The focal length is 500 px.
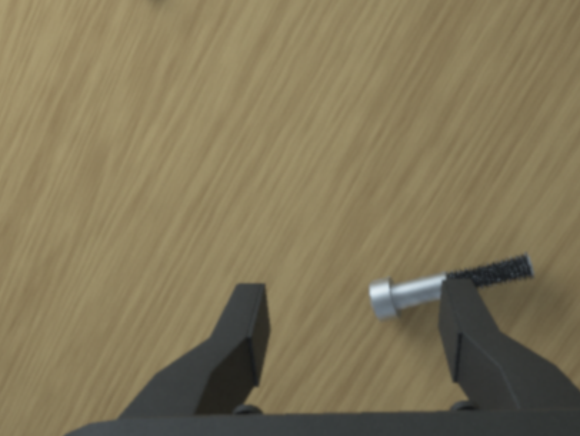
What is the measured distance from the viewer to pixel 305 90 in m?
0.20

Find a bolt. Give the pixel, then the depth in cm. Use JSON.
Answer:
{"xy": [429, 288], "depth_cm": 16.8}

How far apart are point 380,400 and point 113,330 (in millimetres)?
122

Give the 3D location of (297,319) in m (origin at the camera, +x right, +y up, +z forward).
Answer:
(0.003, -0.041, 0.199)

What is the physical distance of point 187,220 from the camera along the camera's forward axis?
0.22 meters

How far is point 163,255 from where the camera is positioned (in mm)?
220

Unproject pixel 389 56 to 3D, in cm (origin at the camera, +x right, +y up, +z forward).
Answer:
(3.7, 6.0, 18.5)

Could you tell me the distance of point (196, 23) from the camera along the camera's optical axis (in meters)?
0.21

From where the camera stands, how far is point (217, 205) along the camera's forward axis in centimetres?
21.1

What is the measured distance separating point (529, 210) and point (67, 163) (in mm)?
197

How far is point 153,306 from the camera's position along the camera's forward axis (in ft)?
0.73

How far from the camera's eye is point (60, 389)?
24.1 cm

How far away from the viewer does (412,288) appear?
0.559 feet
